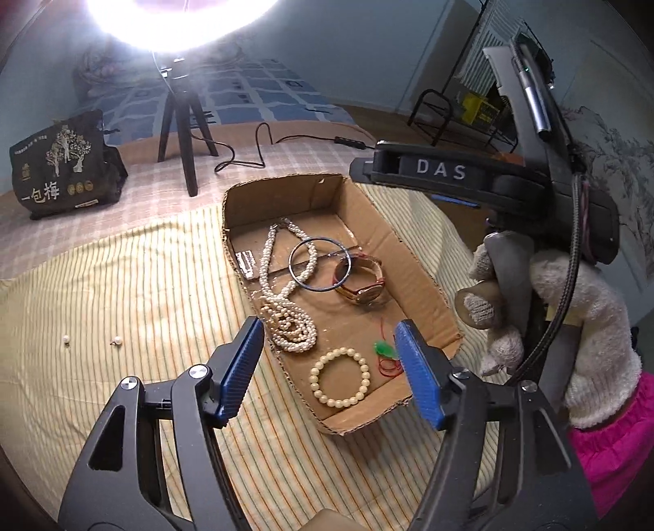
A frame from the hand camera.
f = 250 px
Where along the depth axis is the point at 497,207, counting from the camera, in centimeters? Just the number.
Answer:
8.6
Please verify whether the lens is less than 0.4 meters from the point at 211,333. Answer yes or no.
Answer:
yes
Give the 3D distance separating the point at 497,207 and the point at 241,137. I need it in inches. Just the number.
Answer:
19.1
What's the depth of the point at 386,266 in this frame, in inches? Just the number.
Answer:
11.9
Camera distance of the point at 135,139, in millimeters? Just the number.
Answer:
392
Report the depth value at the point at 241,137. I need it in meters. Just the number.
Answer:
0.446
